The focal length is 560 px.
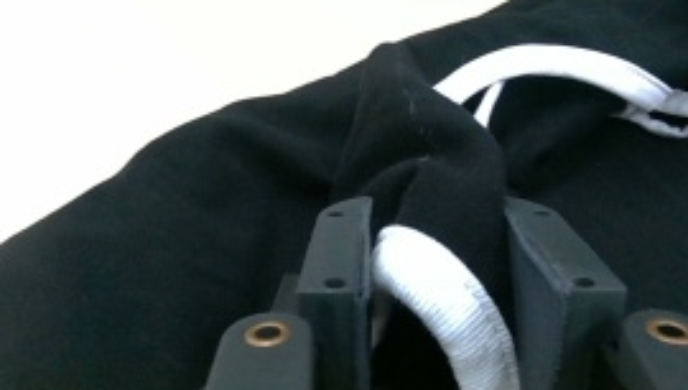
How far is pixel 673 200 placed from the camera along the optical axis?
0.20 m

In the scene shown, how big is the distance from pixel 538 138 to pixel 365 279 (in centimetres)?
14.0

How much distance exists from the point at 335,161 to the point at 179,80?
11.2 cm

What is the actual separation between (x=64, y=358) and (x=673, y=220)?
202 mm

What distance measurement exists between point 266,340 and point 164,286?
0.358ft

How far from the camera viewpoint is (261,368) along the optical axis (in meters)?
0.06

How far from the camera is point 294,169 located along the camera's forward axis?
0.658 ft

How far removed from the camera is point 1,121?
25.4 centimetres

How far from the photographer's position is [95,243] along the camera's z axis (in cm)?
17.7

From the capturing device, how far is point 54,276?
168 mm

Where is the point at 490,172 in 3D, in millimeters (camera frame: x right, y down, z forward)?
(31, -5, 114)

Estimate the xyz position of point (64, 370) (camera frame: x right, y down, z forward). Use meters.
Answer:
(-0.067, 0.043, 0.139)

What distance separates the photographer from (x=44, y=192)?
222 millimetres

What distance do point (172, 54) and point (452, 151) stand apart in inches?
8.15

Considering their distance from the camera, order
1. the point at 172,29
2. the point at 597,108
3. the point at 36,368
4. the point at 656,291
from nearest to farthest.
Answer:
the point at 36,368 → the point at 656,291 → the point at 597,108 → the point at 172,29

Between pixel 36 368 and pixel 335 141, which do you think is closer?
pixel 36 368

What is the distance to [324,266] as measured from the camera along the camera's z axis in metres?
0.08

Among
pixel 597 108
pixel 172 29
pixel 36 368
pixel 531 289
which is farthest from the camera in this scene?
pixel 172 29

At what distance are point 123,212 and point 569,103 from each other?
160mm

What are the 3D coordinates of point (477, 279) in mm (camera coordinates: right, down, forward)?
(23, 14, 92)

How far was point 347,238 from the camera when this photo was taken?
0.09 m

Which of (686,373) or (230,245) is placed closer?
(686,373)

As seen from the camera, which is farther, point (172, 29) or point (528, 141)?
point (172, 29)
